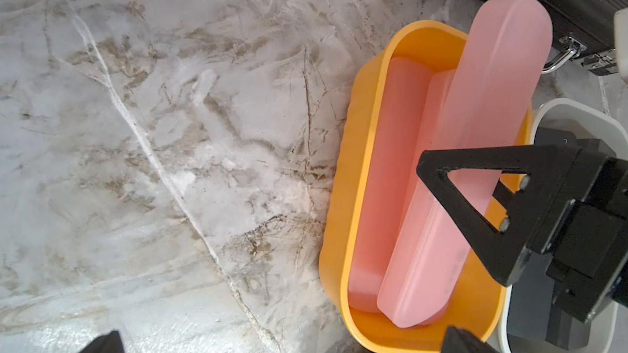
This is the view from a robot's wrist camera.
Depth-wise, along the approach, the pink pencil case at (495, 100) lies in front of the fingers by 13.4 centimeters.
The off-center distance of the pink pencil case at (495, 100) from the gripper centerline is 13.0 centimeters right.
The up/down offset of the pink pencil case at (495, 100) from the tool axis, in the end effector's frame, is 2.9 centimeters up.
